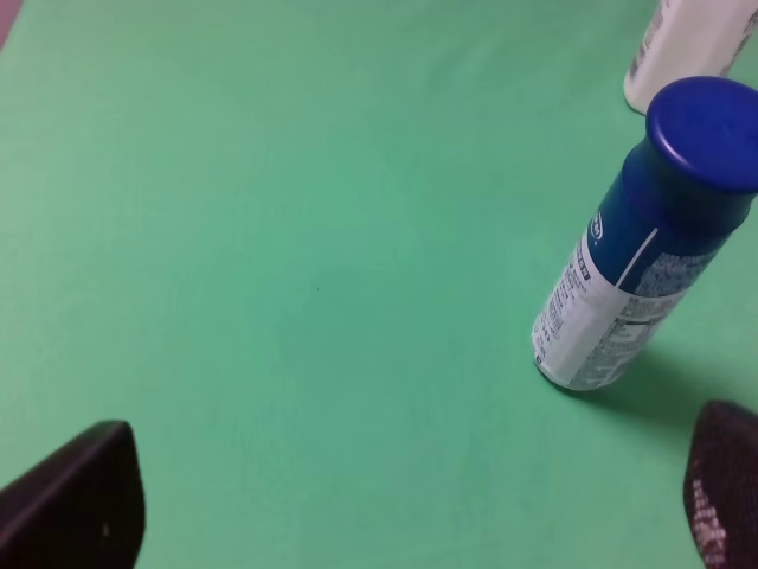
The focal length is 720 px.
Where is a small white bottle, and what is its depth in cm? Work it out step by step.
Location: (688, 48)
Edges: (645, 33), (729, 70)
Size in the image = sqrt((729 - 645)**2 + (70 - 33)**2) = 92 px
Actual size ~ 5.4 cm
Distance = focal length * actual size / size in the image = 720 * 5.4 / 92 = 42.3 cm
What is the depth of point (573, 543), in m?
0.335
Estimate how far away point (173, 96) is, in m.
0.458
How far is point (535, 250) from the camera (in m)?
0.418
